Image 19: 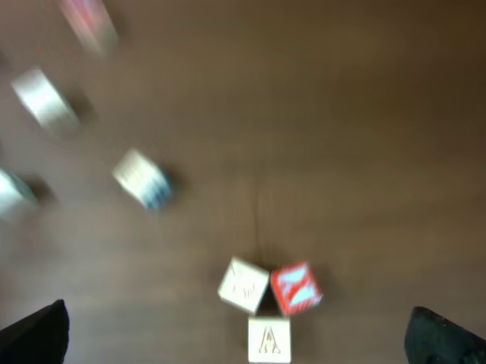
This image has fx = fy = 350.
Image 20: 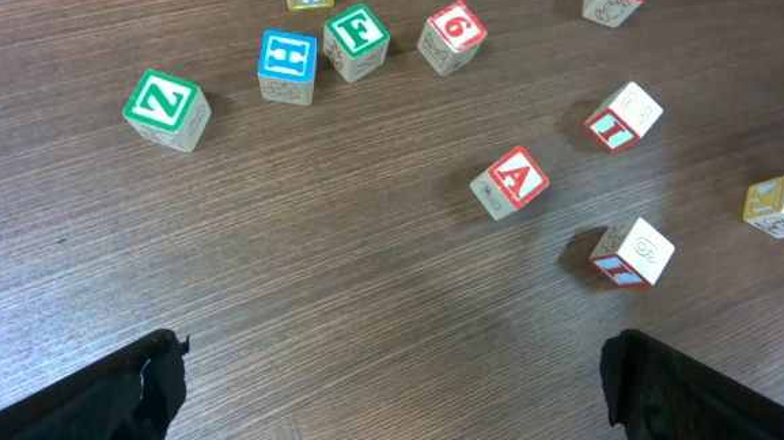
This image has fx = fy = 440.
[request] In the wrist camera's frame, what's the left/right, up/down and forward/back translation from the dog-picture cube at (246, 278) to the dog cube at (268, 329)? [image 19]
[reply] 1.6 cm right, 3.5 cm down and 0.9 cm back
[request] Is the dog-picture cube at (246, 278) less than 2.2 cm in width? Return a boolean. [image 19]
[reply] False
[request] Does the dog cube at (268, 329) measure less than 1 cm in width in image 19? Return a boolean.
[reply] False
